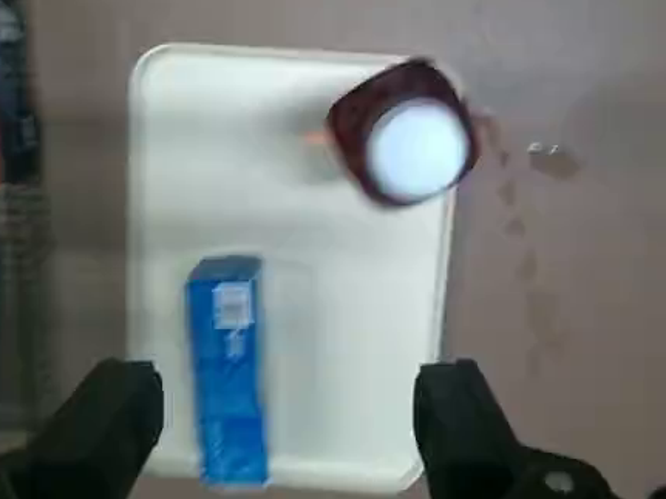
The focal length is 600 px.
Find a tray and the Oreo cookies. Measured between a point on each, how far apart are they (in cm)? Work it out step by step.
Tray: at (292, 181), depth ~ 49.6 cm
Oreo cookies: at (227, 366), depth ~ 46.5 cm
Offset across the image ~ 15.3 cm
Depth offset = 49.6 - 46.5 = 3.1 cm
Total distance = sqrt(offset across the image**2 + depth offset**2) = sqrt(15.3**2 + 3.1**2) = 15.6 cm
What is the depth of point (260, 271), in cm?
49.7
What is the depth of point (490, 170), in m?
0.492
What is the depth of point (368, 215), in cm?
49.8
